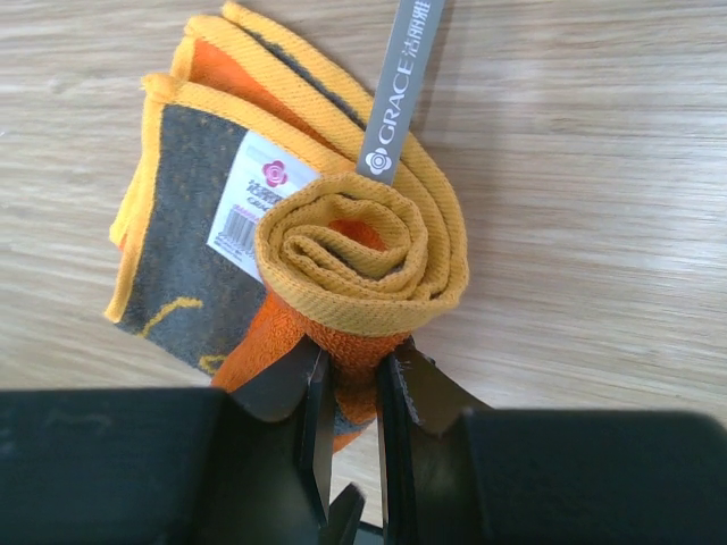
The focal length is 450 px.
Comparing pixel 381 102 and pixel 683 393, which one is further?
pixel 683 393

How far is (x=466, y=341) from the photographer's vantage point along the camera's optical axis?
0.17 meters

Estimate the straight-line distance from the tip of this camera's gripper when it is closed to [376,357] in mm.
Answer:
40

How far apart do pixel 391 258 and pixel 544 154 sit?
60 mm

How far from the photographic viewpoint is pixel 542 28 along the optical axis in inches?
4.82

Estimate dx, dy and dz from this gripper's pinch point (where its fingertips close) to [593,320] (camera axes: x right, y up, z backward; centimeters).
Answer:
(8.0, 0.1, 0.0)

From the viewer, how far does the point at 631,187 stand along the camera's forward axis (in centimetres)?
13.0

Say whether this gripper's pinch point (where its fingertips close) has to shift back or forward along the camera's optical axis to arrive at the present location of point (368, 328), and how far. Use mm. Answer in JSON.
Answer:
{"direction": "back", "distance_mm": 45}

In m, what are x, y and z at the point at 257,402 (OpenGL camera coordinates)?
(-0.018, -0.022, -0.075)

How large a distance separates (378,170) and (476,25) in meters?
0.05

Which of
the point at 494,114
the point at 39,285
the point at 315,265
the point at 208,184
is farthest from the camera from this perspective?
the point at 39,285

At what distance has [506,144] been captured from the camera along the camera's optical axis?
138mm

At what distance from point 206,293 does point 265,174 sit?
0.06 m

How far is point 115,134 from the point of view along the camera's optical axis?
194 millimetres

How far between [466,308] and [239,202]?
91 mm

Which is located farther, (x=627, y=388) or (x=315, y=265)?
(x=627, y=388)

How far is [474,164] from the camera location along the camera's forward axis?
144 millimetres

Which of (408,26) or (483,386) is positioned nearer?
(408,26)

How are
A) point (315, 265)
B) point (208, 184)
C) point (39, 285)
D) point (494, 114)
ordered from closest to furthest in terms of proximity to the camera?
point (315, 265), point (494, 114), point (208, 184), point (39, 285)

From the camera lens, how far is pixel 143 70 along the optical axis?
0.575 ft

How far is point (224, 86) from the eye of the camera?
150 millimetres

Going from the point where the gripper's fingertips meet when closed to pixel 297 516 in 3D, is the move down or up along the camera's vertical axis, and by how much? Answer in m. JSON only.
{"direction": "down", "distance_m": 0.022}

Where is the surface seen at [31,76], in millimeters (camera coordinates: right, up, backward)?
(-150, 88, -198)

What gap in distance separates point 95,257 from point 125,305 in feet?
0.19

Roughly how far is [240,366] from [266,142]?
7.4 centimetres

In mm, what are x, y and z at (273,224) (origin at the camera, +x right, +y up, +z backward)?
(-24, 13, -118)

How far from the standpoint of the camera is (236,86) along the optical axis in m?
0.15
